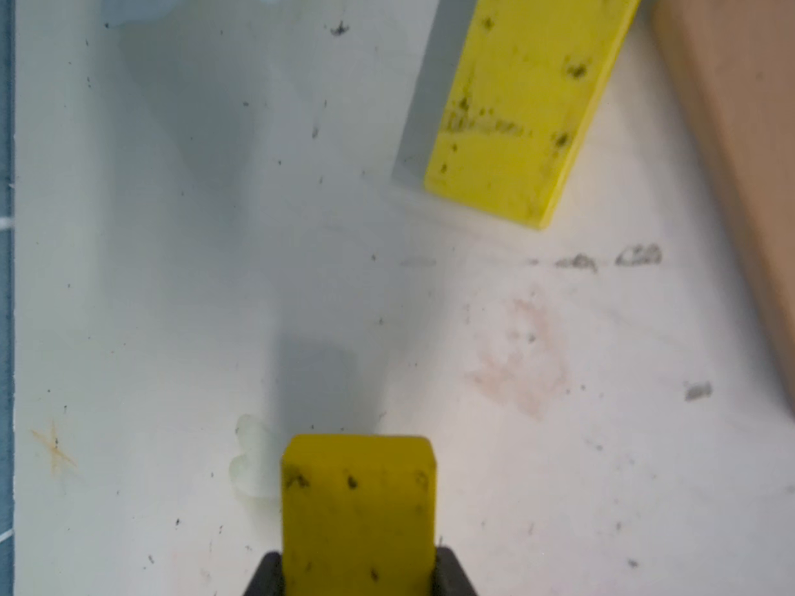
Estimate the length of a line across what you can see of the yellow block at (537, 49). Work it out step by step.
Real size ≈ 3.0 cm
Opposite edges: (469, 25), (608, 74)
Size in pixels = sqrt((608 - 469)^2 + (74 - 25)^2) = 147 px
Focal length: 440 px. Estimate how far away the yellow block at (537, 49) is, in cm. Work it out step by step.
Depth = focal length * real size / size in pixels = 440 * 3.0 / 147 = 9.0 cm
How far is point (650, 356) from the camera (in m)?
0.103
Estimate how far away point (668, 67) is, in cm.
9.1
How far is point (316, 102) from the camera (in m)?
0.127
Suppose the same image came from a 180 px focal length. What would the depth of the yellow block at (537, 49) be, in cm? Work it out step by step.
Depth = focal length * real size / size in pixels = 180 * 3.0 / 147 = 3.7 cm
